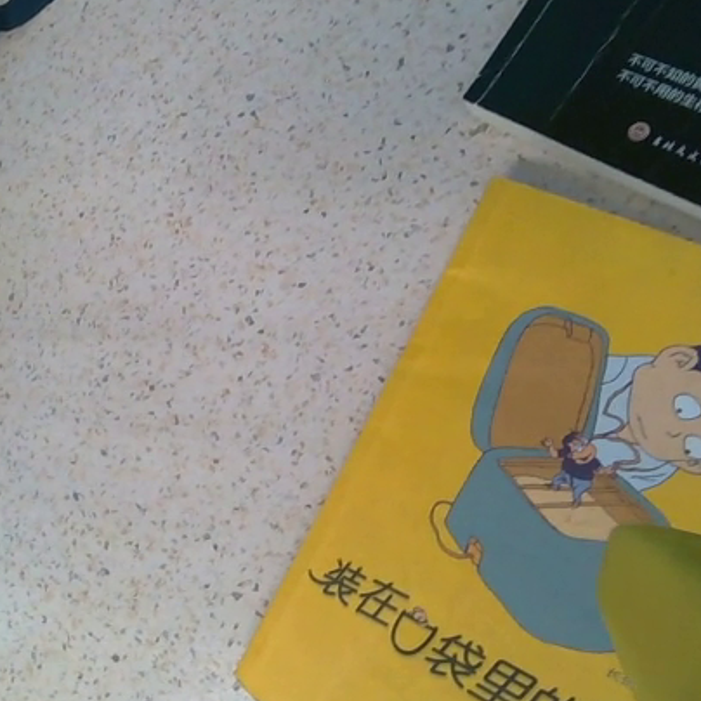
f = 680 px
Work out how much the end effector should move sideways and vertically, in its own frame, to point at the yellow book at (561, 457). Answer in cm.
9.6 centimetres right, 6.5 centimetres down
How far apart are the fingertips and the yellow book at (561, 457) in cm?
~15.5 centimetres
